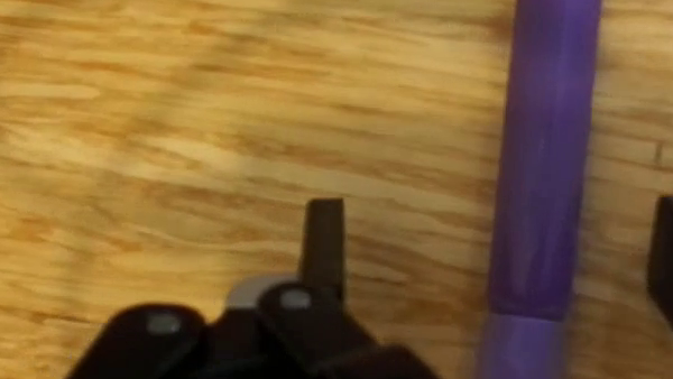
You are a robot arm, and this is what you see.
(1) Which lies at a shorter distance from the camera: point (496, 335) or point (154, 88)? Tell me briefly.
Solution: Between point (496, 335) and point (154, 88), the lens is nearest to point (496, 335).
(2) At what distance from the camera does point (67, 286) appear? Tell me briefly.
Solution: The z-distance from the camera to point (67, 286) is 19.1 centimetres.
(3) Depth estimate for point (90, 16), please. Tell me briefly.
Solution: Along the camera's viewing axis, point (90, 16) is 19.9 centimetres out.
(4) In this picture, how far from the camera is point (88, 5)? Tell me briefly.
Solution: Looking through the camera, point (88, 5) is about 20.0 centimetres away.
(5) Point (67, 286) and point (536, 25): distance? Tell me briefly.
Solution: Point (536, 25) lies at a distance from point (67, 286) of about 12.0 centimetres.
(6) Depth of point (614, 356) from the viewer? Tell me briefly.
Solution: In camera coordinates, point (614, 356) has a depth of 16.9 centimetres.
(7) Estimate how far from the lens point (536, 25) is. Tell me briefly.
Solution: The estimated depth of point (536, 25) from the camera is 16.8 centimetres.
